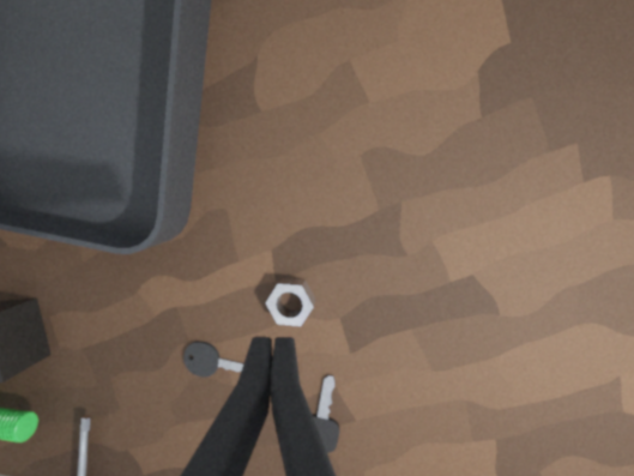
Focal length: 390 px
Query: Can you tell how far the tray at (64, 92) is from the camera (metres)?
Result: 0.248 metres from the camera.
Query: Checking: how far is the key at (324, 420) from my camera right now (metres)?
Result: 0.261 metres, roughly.
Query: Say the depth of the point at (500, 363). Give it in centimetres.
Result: I'd estimate 24.2 centimetres.
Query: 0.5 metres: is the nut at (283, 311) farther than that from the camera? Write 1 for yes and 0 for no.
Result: 0
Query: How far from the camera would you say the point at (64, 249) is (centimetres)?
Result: I'd say 27.1 centimetres.
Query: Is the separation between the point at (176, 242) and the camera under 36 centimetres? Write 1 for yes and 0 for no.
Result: 1
